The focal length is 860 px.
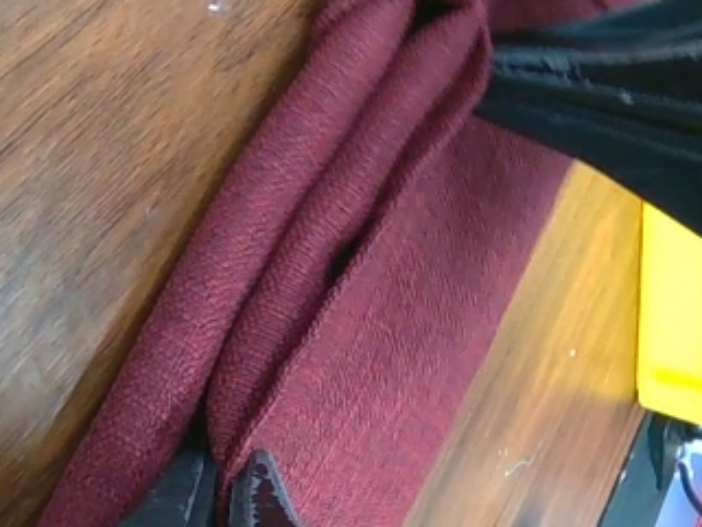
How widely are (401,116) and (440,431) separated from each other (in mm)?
87

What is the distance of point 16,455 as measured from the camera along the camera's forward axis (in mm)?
117

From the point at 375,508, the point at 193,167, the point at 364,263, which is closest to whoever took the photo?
the point at 193,167

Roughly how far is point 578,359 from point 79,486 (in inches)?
11.03

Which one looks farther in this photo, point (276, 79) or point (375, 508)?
point (375, 508)

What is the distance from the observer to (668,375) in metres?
0.454

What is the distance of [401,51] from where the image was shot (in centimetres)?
17.0

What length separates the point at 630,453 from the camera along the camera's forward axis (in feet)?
1.648

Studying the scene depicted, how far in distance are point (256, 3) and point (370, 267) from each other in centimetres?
5.3

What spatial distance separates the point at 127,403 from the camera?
12.8 centimetres

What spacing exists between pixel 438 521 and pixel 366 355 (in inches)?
4.40

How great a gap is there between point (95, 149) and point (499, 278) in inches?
5.03

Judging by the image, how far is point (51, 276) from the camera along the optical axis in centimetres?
11.7

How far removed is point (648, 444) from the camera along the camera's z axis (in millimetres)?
538

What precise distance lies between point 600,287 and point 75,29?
298 mm

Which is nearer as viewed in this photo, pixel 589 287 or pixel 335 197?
pixel 335 197

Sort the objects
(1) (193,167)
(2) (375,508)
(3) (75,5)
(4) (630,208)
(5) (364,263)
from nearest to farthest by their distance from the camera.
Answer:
1. (3) (75,5)
2. (1) (193,167)
3. (5) (364,263)
4. (2) (375,508)
5. (4) (630,208)

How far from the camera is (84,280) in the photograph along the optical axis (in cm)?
12.3

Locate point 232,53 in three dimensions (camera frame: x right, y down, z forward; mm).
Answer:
(-20, -35, 143)

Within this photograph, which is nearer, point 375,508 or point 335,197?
point 335,197

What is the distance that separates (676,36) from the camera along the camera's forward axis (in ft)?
0.565

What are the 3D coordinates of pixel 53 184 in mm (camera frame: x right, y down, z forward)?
(-41, -11, 115)

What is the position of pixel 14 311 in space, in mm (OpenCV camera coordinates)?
(-46, 7, 113)
